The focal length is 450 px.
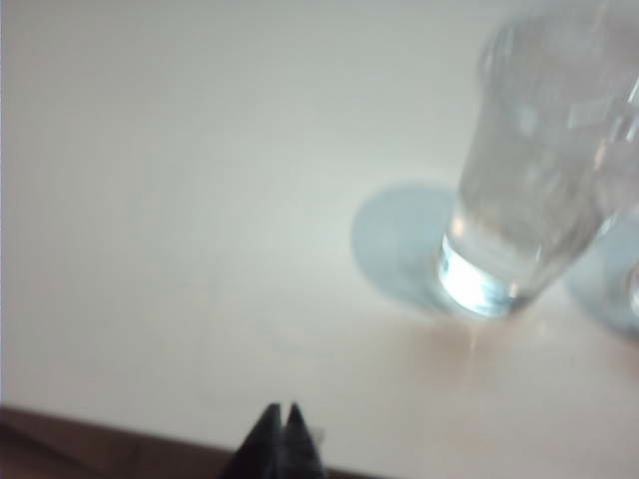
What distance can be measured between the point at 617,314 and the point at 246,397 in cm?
23.1

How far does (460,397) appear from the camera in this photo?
0.251 metres

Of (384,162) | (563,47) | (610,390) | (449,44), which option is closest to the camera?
(563,47)

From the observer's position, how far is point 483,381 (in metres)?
0.257

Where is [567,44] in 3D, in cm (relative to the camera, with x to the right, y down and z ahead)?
(9.3, -7.6, 17.7)

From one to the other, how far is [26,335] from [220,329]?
0.109 meters

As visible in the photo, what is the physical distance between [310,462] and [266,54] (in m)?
0.402

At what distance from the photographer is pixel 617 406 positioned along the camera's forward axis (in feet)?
0.827

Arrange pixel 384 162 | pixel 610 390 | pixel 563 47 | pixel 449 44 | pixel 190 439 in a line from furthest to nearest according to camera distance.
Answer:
pixel 449 44, pixel 384 162, pixel 610 390, pixel 190 439, pixel 563 47

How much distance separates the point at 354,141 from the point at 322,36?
14.3cm

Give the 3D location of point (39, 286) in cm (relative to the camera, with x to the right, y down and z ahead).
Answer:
(-17.6, 2.8, 27.8)

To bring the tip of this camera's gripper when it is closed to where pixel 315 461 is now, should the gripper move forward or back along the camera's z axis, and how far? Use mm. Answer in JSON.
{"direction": "back", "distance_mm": 17}

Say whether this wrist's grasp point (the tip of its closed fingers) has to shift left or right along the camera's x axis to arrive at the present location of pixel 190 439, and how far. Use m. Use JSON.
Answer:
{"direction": "left", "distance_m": 0.062}

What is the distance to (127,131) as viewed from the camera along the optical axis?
1.162 ft

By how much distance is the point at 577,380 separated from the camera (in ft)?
0.851

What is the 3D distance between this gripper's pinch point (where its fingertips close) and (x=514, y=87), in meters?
0.142

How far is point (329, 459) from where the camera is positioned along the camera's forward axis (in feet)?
0.760

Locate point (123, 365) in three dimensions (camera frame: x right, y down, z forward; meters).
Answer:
(-0.114, 0.070, 0.254)

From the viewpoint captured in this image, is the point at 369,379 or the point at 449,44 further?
the point at 449,44

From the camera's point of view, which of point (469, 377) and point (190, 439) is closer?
point (190, 439)

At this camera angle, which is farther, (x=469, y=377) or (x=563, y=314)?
(x=563, y=314)

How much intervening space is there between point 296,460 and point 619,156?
5.97 inches

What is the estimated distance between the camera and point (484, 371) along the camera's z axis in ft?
0.852

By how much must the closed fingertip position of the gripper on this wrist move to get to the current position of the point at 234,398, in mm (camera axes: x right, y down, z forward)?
(-42, 48, 151)

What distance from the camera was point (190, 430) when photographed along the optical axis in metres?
0.237

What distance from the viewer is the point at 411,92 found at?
1.296 feet

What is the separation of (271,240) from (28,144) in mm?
204
